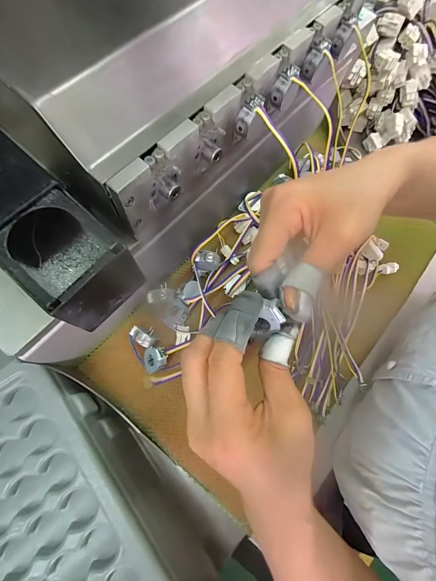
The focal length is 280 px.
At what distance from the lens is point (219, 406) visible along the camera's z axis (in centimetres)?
13.2

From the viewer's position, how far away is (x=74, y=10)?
231mm

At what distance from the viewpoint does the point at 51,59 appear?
0.249 metres

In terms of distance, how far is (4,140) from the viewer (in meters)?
0.167

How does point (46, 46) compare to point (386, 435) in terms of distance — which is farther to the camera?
point (46, 46)

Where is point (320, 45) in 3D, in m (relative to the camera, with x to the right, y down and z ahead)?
(0.083, -0.198, 0.235)

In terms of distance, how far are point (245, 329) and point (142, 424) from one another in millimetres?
203

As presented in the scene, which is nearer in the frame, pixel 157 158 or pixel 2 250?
pixel 2 250

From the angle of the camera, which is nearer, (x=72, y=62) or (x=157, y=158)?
(x=157, y=158)

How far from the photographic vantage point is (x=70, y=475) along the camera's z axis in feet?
0.804

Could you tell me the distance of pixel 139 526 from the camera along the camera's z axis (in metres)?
0.218

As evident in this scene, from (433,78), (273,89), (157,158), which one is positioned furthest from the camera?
(433,78)

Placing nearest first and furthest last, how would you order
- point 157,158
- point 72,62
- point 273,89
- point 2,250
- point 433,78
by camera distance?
point 2,250
point 157,158
point 273,89
point 72,62
point 433,78

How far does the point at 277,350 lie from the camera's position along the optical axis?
165 millimetres

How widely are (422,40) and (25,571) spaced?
79.0 centimetres

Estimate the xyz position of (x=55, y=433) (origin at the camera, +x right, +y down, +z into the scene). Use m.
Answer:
(-0.151, 0.134, 0.250)

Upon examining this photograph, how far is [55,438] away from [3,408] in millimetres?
63

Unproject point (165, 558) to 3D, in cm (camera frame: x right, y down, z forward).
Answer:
(-4.4, 22.8, 22.1)

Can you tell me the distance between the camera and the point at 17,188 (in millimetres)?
156

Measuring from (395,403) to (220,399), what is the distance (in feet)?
0.538

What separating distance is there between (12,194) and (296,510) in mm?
238

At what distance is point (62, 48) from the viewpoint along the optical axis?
246 mm

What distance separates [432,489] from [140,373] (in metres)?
0.261
